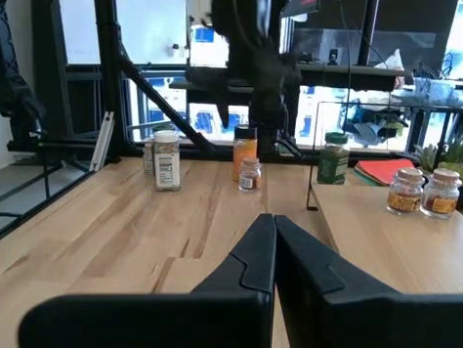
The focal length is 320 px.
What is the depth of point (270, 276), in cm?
6.5
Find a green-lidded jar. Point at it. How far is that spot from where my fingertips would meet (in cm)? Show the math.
Where the fingertips would meet: pixel (275, 227), depth ~ 10.9 cm
Green-lidded jar: pixel (334, 152), depth ~ 60.1 cm
Forward = object depth - fingertip depth = 60.1 - 10.9 = 49.2 cm
Right of the fingertips ~ 16.0 cm
Down from the fingertips ~ -5.7 cm
Straight-line distance = sqrt(forward**2 + right**2 + down**2) = sqrt(49.2**2 + 16.0**2 + (-5.7)**2) = 52.0 cm
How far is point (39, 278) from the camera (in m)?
0.36
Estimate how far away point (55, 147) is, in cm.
79.1
